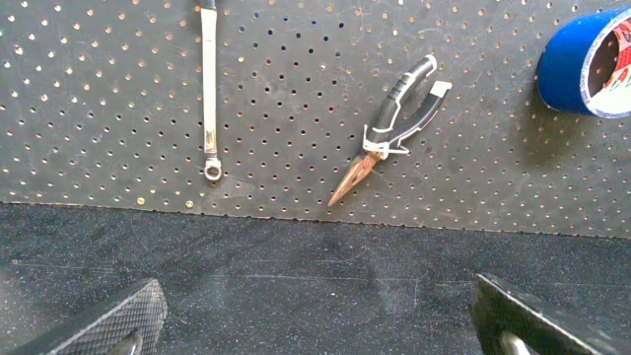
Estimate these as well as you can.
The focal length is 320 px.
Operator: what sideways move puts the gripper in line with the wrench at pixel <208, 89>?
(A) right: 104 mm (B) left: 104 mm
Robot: B
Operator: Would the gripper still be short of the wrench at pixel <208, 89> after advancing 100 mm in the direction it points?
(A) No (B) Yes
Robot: B
